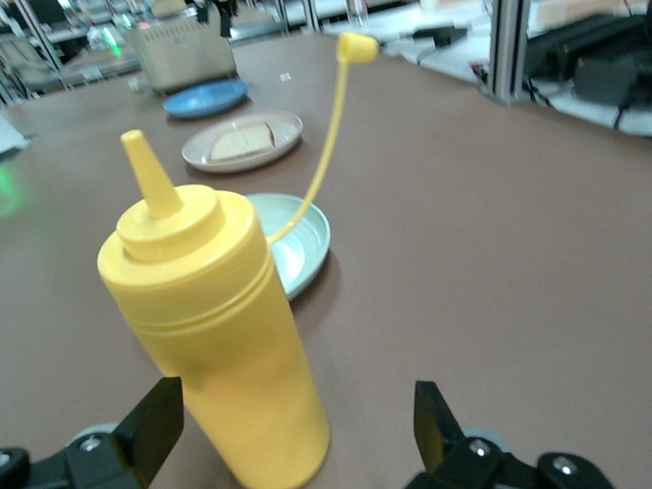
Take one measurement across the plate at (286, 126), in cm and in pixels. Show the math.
True size ≈ 19.2 cm
Edge pixels: (184, 157), (301, 128)
Size in pixels = √((301 - 184)² + (157 - 128)²) = 121 px
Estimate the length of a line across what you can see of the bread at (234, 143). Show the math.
True size ≈ 10.2 cm
Edge pixels: (211, 150), (272, 133)
Size in pixels = √((272 - 211)² + (150 - 133)²) = 63 px
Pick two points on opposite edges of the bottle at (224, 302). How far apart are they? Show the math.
True size ≈ 5.5 cm
Edge pixels: (145, 348), (276, 273)
Size in pixels = √((276 - 145)² + (348 - 273)²) = 151 px
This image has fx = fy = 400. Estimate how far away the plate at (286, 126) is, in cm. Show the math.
Depth = focal length · true size / size in pixels = 400 · 19.2 / 121 = 63.5 cm
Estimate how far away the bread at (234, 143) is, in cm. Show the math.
Depth = focal length · true size / size in pixels = 400 · 10.2 / 63 = 64.8 cm
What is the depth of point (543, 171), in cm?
44.7
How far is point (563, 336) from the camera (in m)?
0.27
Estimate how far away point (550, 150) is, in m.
0.48
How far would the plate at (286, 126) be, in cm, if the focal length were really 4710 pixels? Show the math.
Depth = focal length · true size / size in pixels = 4710 · 19.2 / 121 = 747.4 cm
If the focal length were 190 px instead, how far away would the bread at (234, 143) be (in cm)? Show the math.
Depth = focal length · true size / size in pixels = 190 · 10.2 / 63 = 30.8 cm
